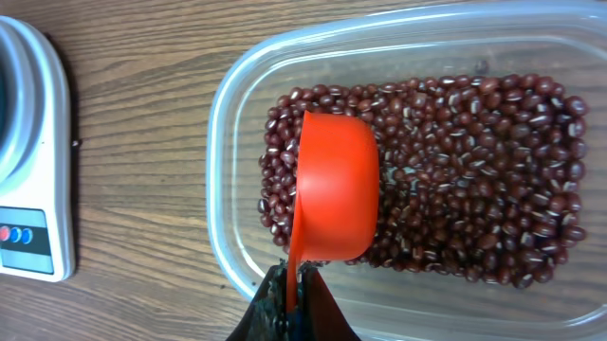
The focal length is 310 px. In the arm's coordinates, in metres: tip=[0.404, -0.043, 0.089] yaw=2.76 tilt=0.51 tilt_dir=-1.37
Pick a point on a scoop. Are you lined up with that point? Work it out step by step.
Scoop: at (338, 165)
Where the gripper would land: (317, 262)
Error right in the picture ~ 0.008 m
Error up in the picture ~ 0.036 m
Picture right, in the arm's axes = (cos(yaw), sin(yaw)) = (cos(2.76), sin(2.76)) = (-0.928, 0.372)
Picture up, in the arm's axes = (-sin(yaw), cos(yaw)) = (-0.372, -0.928)
Move = error right * picture right + error up * picture up = 0.008 * (-0.928, 0.372) + 0.036 * (-0.372, -0.928) = (-0.021, -0.030) m
Goal = tip + move = (0.404, -0.043) + (-0.021, -0.030) = (0.383, -0.073) m
Distance to move = sqrt((-0.021)**2 + (-0.030)**2) = 0.037 m
Lined up (within 0.02 m)? 0.037 >= 0.02, so no
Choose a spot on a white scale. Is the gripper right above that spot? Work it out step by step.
White scale: at (36, 242)
Where the gripper would land: (317, 262)
Error right in the picture ~ -0.253 m
Error up in the picture ~ -0.029 m, ignoring height (the point only appears above the landing spot because of the viewpoint)
Picture right, in the arm's axes = (cos(yaw), sin(yaw)) = (cos(2.76), sin(2.76)) = (-0.928, 0.372)
Picture up, in the arm's axes = (-sin(yaw), cos(yaw)) = (-0.372, -0.928)
Move = error right * picture right + error up * picture up = -0.253 * (-0.928, 0.372) + (-0.029) * (-0.372, -0.928) = (0.246, -0.067) m
Goal = tip + move = (0.404, -0.043) + (0.246, -0.067) = (0.650, -0.110) m
Distance to move = sqrt(0.246**2 + (-0.067)**2) = 0.255 m
Lined up (within 0.02 m)? 0.255 >= 0.02, so no
